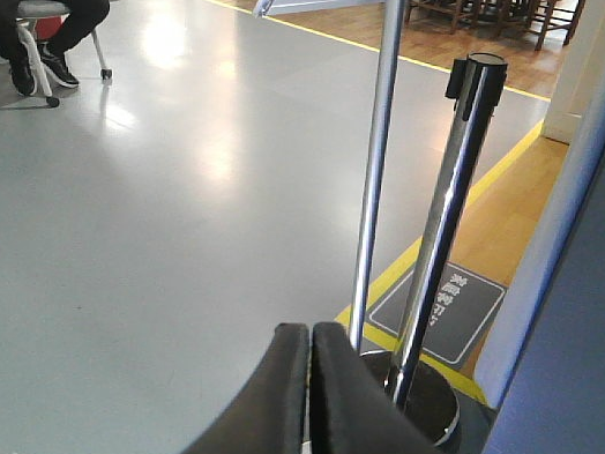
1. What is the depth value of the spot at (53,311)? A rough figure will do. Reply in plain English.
From the lens, the spot at (53,311) is about 149 cm away.
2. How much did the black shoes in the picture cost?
I can't tell their price.
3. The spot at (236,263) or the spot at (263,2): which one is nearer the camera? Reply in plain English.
The spot at (236,263) and the spot at (263,2) differ in depth, and the closer of them is the spot at (263,2).
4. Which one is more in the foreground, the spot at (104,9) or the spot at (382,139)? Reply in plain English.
Looking at the spot at (104,9) and the spot at (382,139), the camera sits closer to the spot at (382,139).
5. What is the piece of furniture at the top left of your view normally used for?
Sitting on.
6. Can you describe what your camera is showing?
I see a shiny grey floor with upright metal poles on a round black base, a yellow line along the floor's edge, a blue surface on the right, and the legs of someone on a chair at the top left.
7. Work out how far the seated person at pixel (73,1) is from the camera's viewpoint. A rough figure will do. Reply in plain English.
The z-distance from the camera to the seated person at pixel (73,1) is 263 cm.
